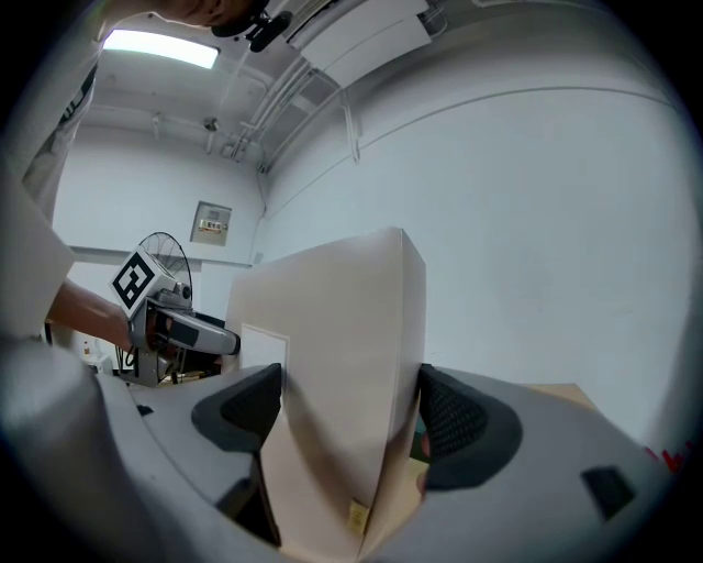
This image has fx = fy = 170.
<question>is the camera less than 1 meter away from the point at (258, 252)</question>
<answer>nope</answer>
<question>Tell me the distance between the camera and the point at (314, 165). Report lengths in meters. No need to be exact. Use a full sentence.</question>
<answer>In camera coordinates, the point at (314, 165) has a depth of 1.4 meters.</answer>
<question>The point at (323, 205) is less than 0.5 meters from camera, true?</question>
<answer>nope</answer>
<question>Quick one: the point at (475, 268) or the point at (302, 360), which is farther out from the camera? Use a full sentence.</question>
<answer>Depth comparison of the point at (302, 360) and the point at (475, 268): the farther is the point at (475, 268).</answer>
<question>Looking at this photo, what's the depth of the point at (259, 213) (meters)? No need to be exact. Use a full sentence.</question>
<answer>The depth of the point at (259, 213) is 2.2 meters.</answer>
<question>What's the depth of the point at (240, 264) in this frame (meters)? No need to be exact. Use a full sentence.</question>
<answer>The point at (240, 264) is at a depth of 2.0 meters.</answer>
